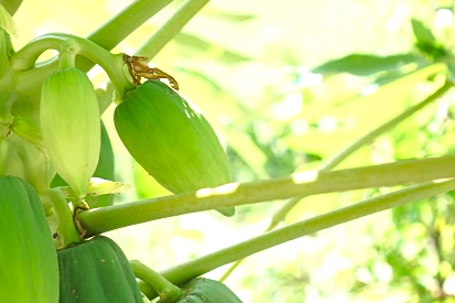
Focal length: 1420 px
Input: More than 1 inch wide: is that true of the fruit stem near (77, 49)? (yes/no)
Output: No.
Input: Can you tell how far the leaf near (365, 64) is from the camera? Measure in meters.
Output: 1.646 meters.
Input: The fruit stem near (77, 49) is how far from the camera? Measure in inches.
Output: 45.8 inches.
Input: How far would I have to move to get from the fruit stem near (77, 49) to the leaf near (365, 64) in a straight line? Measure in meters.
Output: 0.581 meters.
